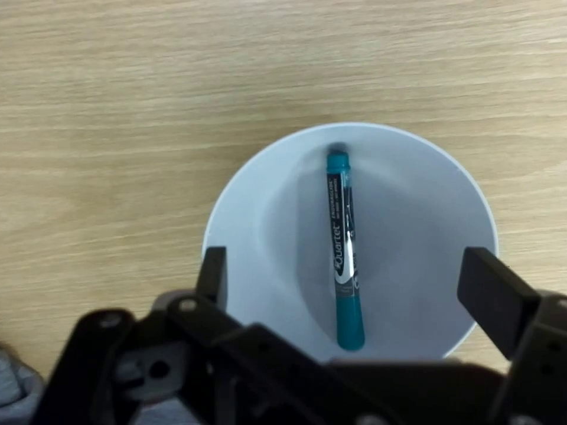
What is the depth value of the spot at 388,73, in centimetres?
28.3 cm

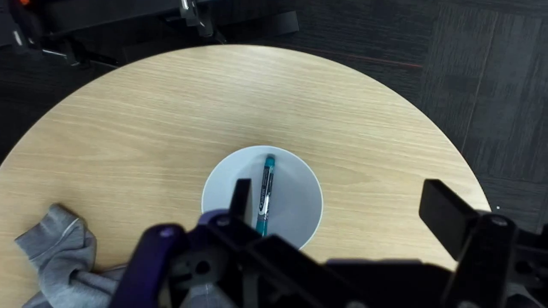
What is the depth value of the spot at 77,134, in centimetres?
47.0 cm

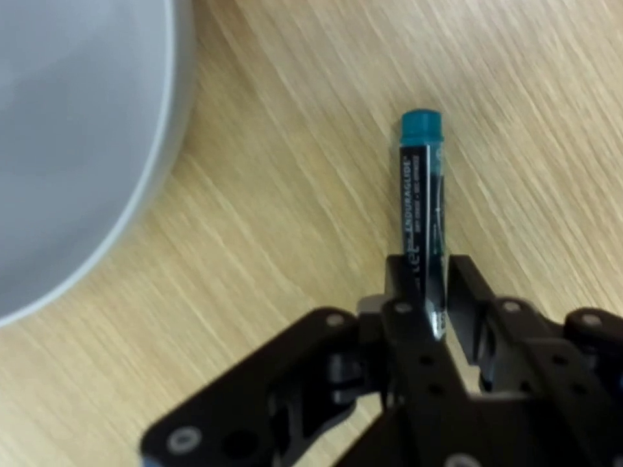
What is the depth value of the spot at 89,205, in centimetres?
18.2 cm

